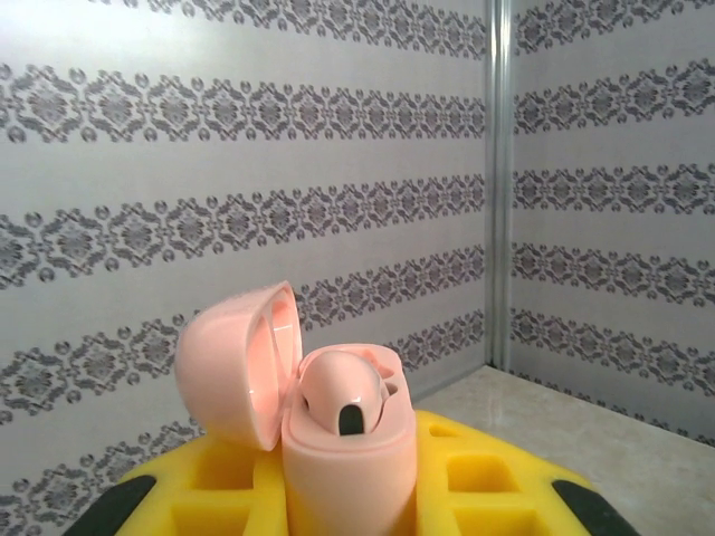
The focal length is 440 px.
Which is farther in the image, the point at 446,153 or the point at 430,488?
the point at 446,153

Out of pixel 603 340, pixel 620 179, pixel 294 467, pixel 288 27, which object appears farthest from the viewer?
pixel 603 340

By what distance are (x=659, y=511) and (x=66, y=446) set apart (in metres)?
0.656

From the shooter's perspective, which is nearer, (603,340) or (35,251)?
(35,251)

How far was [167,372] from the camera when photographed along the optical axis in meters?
0.523

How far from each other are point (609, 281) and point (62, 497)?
2.666ft

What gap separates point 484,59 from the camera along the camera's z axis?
0.790 metres

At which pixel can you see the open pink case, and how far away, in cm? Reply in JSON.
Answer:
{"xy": [349, 466], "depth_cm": 5.7}

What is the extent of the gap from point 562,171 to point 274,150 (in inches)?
19.40

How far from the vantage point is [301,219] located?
0.607 metres

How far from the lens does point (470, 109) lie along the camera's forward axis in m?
0.787

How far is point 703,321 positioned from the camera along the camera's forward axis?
625mm

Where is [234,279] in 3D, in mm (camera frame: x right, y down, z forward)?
(-148, 10, 561)

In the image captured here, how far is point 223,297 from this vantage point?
1.821 ft

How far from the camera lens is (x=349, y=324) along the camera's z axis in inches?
26.97

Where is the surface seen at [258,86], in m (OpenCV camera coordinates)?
(-0.114, -0.231, 0.545)

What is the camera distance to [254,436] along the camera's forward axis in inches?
2.48

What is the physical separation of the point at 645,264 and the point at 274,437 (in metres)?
0.764
